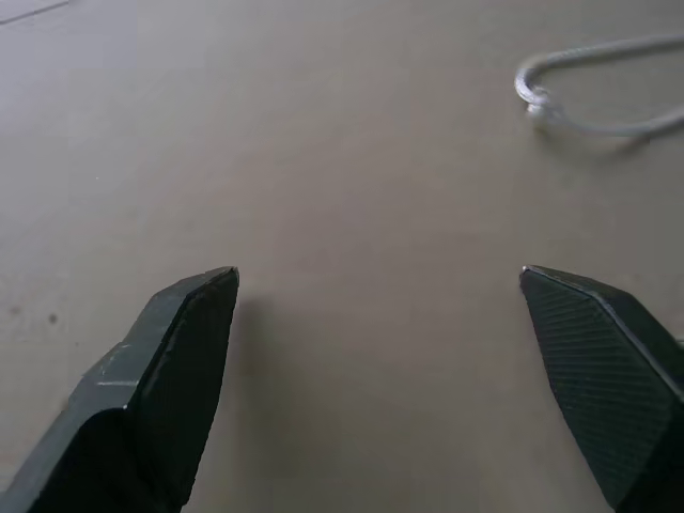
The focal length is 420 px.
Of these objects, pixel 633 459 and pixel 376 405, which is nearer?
pixel 633 459

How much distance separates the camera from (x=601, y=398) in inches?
2.79

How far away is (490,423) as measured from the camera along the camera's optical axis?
0.09 metres

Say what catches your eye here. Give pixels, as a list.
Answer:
- cord (540, 105)

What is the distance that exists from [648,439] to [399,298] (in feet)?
0.18

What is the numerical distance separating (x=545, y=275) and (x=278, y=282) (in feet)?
0.21

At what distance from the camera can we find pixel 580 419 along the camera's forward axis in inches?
3.06

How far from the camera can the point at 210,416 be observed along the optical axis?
76 millimetres

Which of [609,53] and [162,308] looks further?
[609,53]

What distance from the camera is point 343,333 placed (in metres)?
0.10

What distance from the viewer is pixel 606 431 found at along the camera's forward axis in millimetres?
69

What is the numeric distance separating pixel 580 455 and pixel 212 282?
0.08 m

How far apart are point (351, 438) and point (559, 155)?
0.10m

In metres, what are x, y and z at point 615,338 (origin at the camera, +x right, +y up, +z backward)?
(0.044, -0.013, -0.067)

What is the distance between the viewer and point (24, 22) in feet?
0.62

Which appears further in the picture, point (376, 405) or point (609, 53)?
point (609, 53)

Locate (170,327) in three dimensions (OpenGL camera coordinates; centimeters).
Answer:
(-2.7, -1.1, -6.6)

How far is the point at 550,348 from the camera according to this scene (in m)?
0.09
